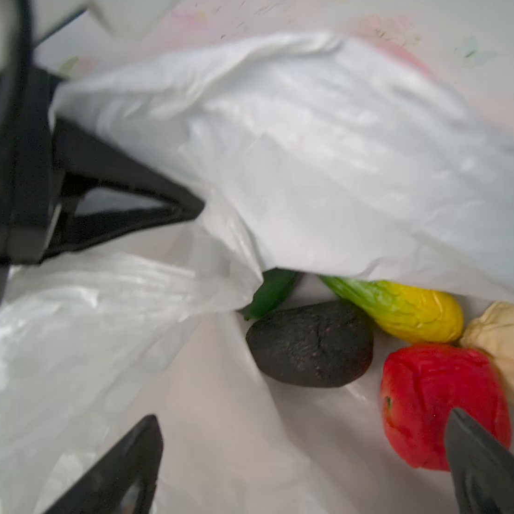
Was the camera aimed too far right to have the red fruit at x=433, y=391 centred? No.
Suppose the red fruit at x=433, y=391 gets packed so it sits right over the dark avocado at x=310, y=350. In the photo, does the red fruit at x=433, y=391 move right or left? Left.
